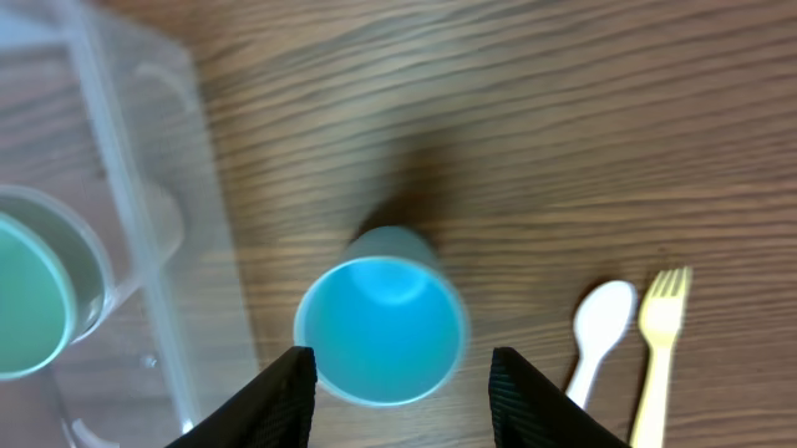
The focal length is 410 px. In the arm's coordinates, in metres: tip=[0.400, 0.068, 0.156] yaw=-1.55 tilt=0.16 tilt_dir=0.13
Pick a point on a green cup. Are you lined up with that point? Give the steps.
Green cup: at (54, 259)
Spot straight below the gripper: (401, 208)
Error right in the picture ≈ -0.132 m
Error up in the picture ≈ 0.004 m
Picture right, in the arm's axes = (cos(yaw), sin(yaw)) = (cos(-1.55), sin(-1.55)) = (0.021, -1.000)
Picture up, in the arm's axes = (-sin(yaw), cos(yaw)) = (1.000, 0.021)
Move = error right × picture right + error up × picture up = -0.132 × (0.021, -1.000) + 0.004 × (1.000, 0.021) = (0.001, 0.132) m
Goal = tip + move = (0.400, 0.068) + (0.001, 0.132) = (0.401, 0.200) m
Length of the move = √(0.001² + 0.132²) = 0.132 m
Lined up (within 0.02 m)? 0.132 ≥ 0.02, so no
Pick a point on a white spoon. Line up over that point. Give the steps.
White spoon: at (607, 306)
Spot straight below the gripper: (401, 208)
Error right in the picture ≈ 0.129 m
Error up in the picture ≈ -0.059 m
Picture right, in the arm's axes = (cos(yaw), sin(yaw)) = (cos(-1.55), sin(-1.55)) = (0.021, -1.000)
Picture up, in the arm's axes = (-sin(yaw), cos(yaw)) = (1.000, 0.021)
Move = error right × picture right + error up × picture up = 0.129 × (0.021, -1.000) + (-0.059) × (1.000, 0.021) = (-0.056, -0.130) m
Goal = tip + move = (0.400, 0.068) + (-0.056, -0.130) = (0.344, -0.062) m
Length of the move = √((-0.056)² + (-0.130)²) = 0.142 m
Already lined up (within 0.02 m)? 0.142 ≥ 0.02, so no
